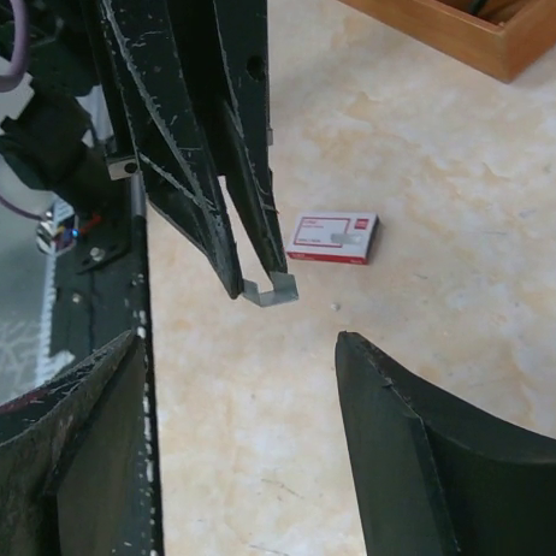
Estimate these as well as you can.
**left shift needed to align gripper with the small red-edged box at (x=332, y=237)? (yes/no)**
No.

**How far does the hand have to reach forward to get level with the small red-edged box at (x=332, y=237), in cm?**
20.0 cm.

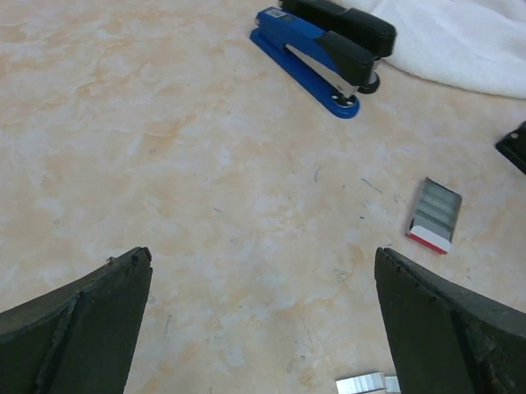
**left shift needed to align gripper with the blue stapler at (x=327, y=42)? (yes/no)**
No.

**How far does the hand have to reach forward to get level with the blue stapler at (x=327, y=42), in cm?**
28.5 cm.

